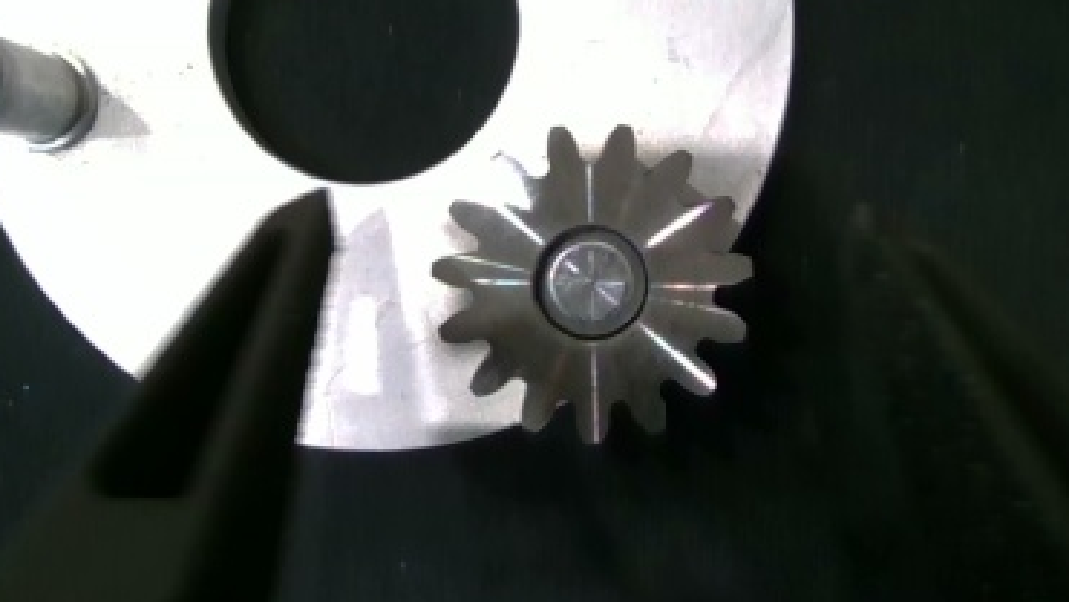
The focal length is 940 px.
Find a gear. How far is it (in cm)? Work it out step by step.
Pixel: (600, 266)
Endpoints: (473, 380), (720, 196)
Size in the image = √((720 − 473)² + (380 − 196)²) = 308 px
True size ≈ 4.2 cm
Depth = focal length × true size / size in the image = 940 × 4.2 / 308 = 12.8 cm
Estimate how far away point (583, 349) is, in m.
0.126
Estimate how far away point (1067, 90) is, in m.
0.153
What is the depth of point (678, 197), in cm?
12.7
